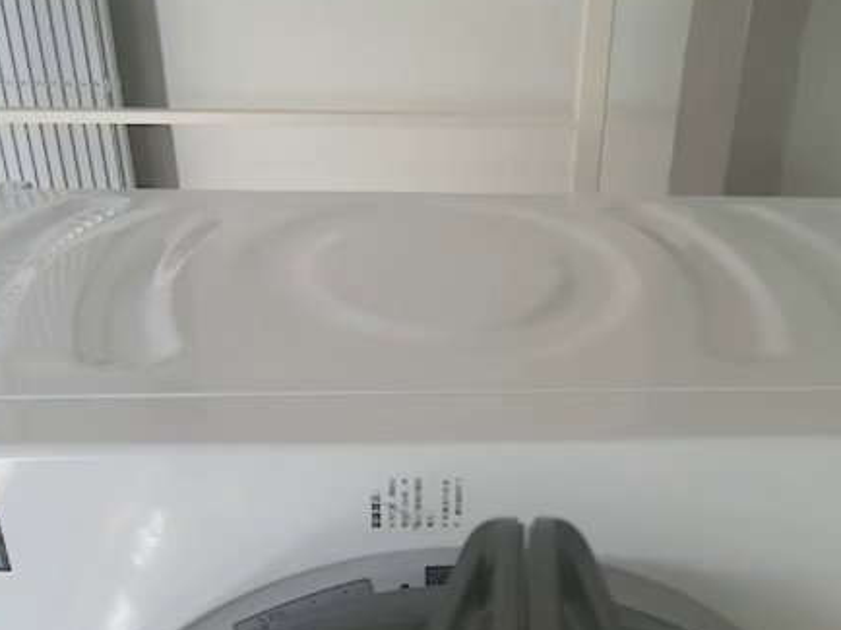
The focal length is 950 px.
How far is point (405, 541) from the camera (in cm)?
44.9
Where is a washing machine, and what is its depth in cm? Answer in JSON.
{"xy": [101, 483], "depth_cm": 42.6}
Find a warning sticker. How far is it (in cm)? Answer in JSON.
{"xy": [419, 503], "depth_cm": 43.8}
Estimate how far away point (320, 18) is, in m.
1.095
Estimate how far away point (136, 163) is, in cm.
115.5
